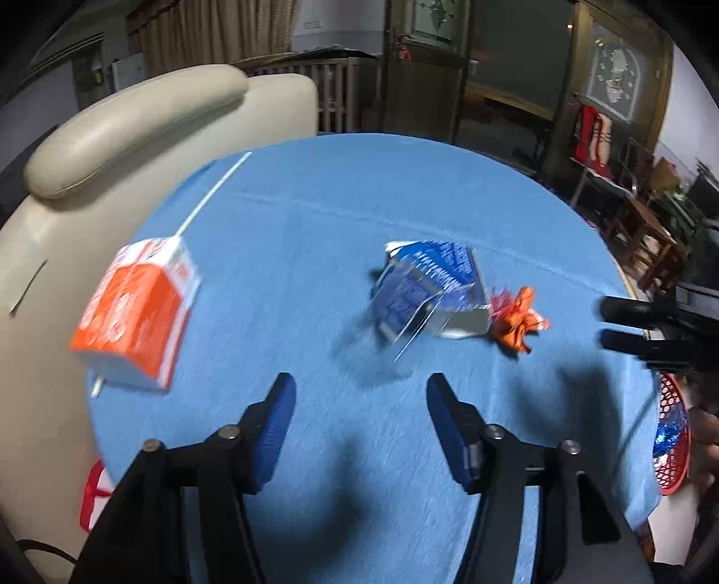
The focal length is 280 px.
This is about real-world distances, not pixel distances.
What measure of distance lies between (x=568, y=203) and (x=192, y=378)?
258.9cm

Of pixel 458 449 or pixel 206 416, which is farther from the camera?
pixel 206 416

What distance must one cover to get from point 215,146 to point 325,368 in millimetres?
569

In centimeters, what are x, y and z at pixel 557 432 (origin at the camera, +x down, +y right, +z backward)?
(11.1, 17.8, -18.3)

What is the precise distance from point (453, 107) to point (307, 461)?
2.606 meters

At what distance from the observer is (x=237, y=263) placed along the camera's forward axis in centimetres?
29.9

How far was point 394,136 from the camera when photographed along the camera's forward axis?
0.615 meters

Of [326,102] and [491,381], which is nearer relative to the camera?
[491,381]

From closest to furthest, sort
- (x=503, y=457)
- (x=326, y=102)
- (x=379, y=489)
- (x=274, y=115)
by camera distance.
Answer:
1. (x=503, y=457)
2. (x=379, y=489)
3. (x=274, y=115)
4. (x=326, y=102)

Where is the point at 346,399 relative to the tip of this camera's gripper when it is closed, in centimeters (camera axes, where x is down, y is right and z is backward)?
(3.6, -0.9, -7.8)

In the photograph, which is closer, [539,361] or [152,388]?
[152,388]

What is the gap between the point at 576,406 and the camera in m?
0.195

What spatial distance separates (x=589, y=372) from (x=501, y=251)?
19.4 centimetres

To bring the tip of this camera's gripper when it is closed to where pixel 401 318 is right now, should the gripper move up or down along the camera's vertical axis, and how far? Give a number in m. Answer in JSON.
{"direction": "up", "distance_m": 0.026}

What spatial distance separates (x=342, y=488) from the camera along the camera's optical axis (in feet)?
0.541

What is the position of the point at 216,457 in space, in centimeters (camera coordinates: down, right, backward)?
(4.1, -3.9, -6.1)

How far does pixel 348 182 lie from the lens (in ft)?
1.393

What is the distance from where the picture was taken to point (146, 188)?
0.365 metres

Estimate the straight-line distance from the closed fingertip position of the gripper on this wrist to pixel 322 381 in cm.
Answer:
9.4

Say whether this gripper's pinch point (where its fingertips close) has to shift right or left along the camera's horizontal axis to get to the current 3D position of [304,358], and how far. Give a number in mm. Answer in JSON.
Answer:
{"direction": "left", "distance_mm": 46}

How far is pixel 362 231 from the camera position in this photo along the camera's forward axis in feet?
1.111

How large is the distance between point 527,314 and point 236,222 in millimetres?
383

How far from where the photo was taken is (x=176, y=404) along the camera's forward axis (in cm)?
19.3

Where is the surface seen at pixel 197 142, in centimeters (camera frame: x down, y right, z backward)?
(-35.2, -34.0, -43.3)

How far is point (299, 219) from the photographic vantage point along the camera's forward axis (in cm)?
35.5

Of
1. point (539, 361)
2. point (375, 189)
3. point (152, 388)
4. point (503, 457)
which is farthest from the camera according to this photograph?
point (375, 189)

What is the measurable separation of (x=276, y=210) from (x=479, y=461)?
388 millimetres
